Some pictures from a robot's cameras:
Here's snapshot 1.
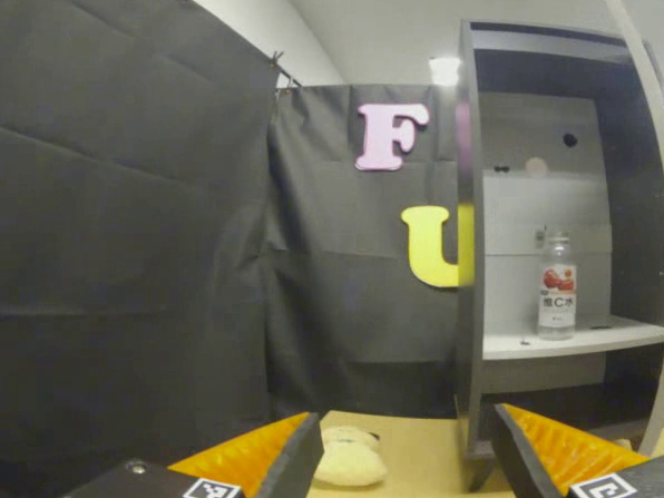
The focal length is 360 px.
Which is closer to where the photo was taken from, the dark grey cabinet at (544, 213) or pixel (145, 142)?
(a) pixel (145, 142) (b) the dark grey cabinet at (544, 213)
(b)
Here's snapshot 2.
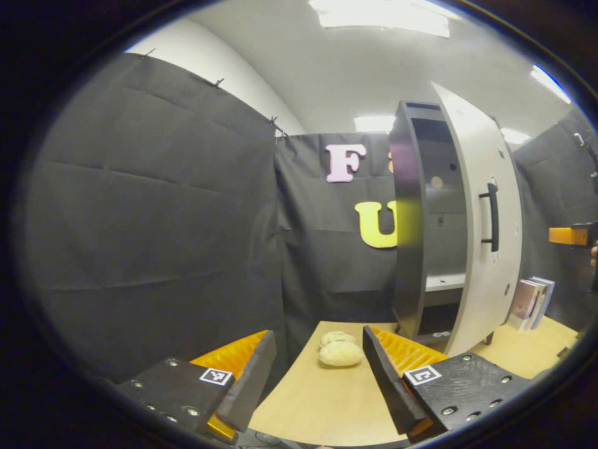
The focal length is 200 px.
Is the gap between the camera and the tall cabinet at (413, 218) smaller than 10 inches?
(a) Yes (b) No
(b)
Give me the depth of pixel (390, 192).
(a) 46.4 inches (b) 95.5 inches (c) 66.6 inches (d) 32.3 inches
(a)
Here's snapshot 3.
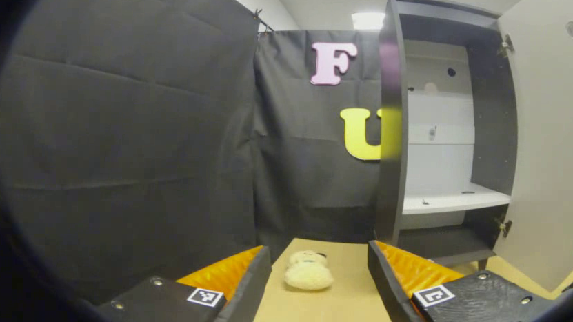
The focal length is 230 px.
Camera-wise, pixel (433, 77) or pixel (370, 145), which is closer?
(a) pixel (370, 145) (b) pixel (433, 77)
(b)
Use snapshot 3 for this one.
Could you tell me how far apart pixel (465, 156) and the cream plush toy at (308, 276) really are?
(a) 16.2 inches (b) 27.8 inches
(b)
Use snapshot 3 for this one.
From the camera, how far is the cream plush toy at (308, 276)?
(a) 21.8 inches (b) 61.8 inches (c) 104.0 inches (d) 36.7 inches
(a)
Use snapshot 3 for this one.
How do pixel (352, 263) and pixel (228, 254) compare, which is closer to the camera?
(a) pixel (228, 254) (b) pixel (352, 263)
(b)
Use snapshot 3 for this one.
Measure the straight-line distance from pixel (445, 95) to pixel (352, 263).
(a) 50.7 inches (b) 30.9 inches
(b)
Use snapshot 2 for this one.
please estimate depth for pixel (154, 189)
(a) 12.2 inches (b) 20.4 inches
(b)
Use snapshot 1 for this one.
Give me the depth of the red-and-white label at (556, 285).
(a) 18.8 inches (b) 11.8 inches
(a)
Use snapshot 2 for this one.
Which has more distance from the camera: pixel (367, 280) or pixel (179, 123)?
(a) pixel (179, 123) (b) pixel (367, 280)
(b)
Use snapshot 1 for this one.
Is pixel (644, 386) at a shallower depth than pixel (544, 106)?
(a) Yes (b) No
(a)
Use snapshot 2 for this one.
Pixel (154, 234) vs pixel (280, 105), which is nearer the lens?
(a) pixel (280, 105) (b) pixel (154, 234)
(b)
